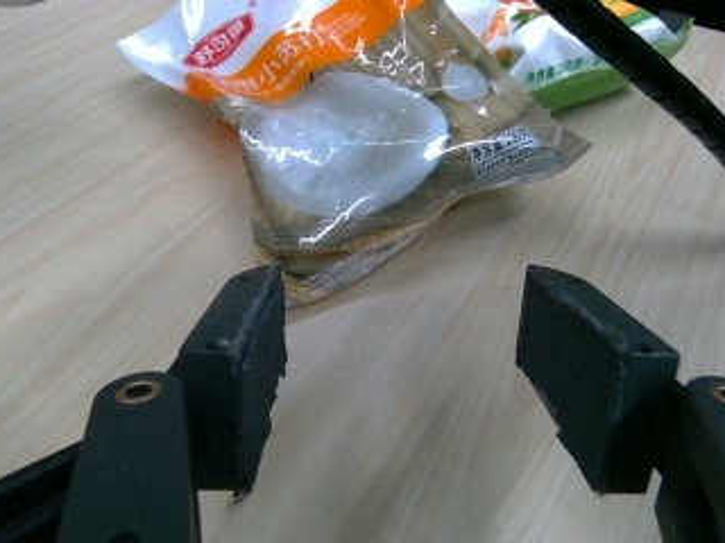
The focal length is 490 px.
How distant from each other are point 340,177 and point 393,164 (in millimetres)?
22

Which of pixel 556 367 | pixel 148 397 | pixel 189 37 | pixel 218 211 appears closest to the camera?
pixel 148 397

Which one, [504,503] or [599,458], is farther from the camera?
[504,503]

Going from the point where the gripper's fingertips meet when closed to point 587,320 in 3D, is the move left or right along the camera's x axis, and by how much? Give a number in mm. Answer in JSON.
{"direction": "right", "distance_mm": 27}

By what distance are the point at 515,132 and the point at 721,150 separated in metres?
0.08

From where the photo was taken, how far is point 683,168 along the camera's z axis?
0.26m

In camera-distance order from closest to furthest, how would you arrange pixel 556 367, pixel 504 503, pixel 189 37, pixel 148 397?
pixel 148 397 < pixel 556 367 < pixel 504 503 < pixel 189 37

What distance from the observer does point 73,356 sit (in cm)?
18.0

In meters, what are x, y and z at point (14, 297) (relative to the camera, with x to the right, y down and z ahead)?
(-0.141, 0.011, 0.196)

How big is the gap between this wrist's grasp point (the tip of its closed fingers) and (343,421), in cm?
7.3

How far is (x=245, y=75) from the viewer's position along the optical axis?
10.08 inches

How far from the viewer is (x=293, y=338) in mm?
188

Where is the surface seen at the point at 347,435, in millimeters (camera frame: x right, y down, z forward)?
(-5, 55, 165)

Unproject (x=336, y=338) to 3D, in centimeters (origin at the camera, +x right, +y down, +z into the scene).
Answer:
(-1.0, 2.6, 18.8)

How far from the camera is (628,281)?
20.9cm

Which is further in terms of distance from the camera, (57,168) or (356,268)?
(57,168)

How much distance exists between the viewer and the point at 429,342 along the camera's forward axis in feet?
0.62

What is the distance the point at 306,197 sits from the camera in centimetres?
19.8

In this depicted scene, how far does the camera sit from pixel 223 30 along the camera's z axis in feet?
0.89

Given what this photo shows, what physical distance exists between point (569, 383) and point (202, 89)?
0.713 ft

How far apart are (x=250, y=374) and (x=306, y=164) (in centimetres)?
14.2

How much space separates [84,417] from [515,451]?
14.6cm

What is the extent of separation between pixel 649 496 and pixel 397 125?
0.17m

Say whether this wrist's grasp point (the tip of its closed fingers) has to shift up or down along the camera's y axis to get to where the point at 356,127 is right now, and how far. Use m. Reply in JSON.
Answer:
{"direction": "up", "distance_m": 0.071}

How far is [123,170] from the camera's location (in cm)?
24.5

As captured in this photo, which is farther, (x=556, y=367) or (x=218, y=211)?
(x=218, y=211)

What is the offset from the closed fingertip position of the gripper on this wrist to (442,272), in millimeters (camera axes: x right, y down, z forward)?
(24, -6, 97)
